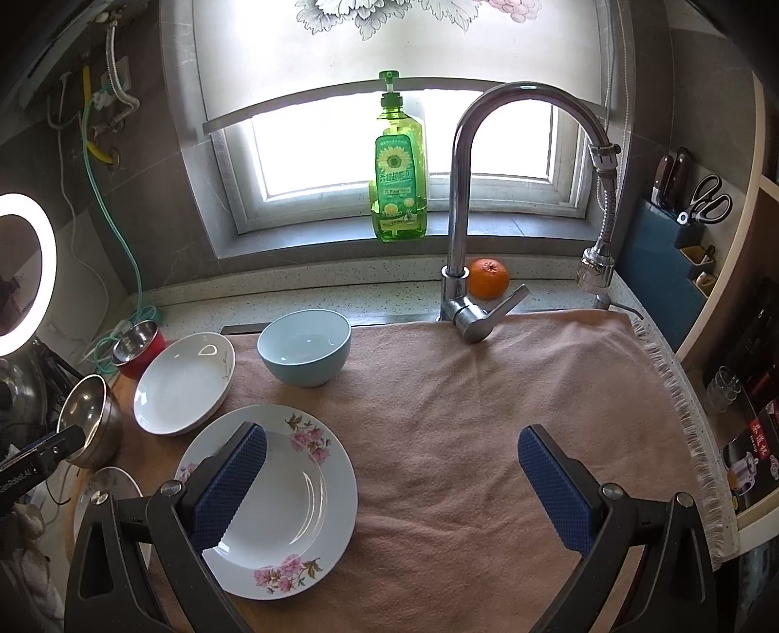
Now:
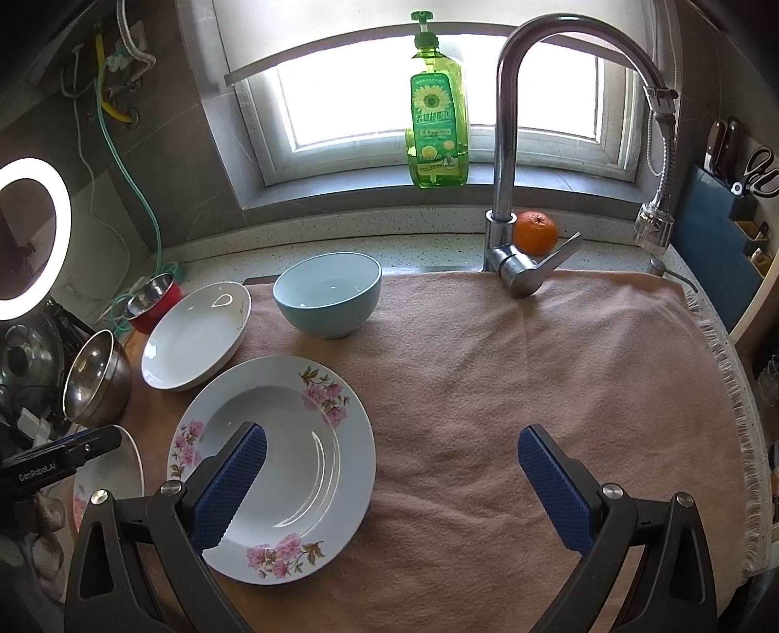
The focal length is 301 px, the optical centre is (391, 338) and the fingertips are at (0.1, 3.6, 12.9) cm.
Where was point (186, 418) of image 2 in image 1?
[184, 461]
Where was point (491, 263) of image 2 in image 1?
[447, 313]
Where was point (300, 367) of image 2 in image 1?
[286, 415]
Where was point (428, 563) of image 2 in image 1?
[407, 570]
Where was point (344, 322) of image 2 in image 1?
[321, 374]
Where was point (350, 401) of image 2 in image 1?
[332, 442]
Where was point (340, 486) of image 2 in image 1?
[329, 512]
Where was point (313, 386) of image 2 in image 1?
[298, 431]
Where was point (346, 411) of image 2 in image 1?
[329, 451]
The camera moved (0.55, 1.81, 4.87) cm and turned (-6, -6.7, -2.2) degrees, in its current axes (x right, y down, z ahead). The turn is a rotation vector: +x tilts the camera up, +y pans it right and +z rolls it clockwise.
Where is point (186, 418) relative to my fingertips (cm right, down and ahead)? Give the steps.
In image 1: (184, 461)
Lens distortion: too large to triangulate
Depth by eye ≈ 23.9 cm
Right of the camera ≈ -20.2 cm
Down from the camera ≈ 7.9 cm
From the fingertips = (right, down, depth) - fingertips = (-20.2, 7.9, 23.9) - (0.1, 3.6, 12.9) = (-20.3, 4.3, 11.0) cm
If I closed now, would that point be between the fingertips? no
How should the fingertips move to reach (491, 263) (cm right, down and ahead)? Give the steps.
In image 1: (447, 313)
Lens distortion: too large to triangulate
Depth by eye ≈ 33.4 cm
Right of the camera ≈ 11.9 cm
Down from the camera ≈ -8.9 cm
From the fingertips = (right, down, depth) - fingertips = (11.9, -8.9, 33.4) - (0.1, 3.6, 12.9) = (11.8, -12.5, 20.5) cm
If I closed now, would that point be between the fingertips? no
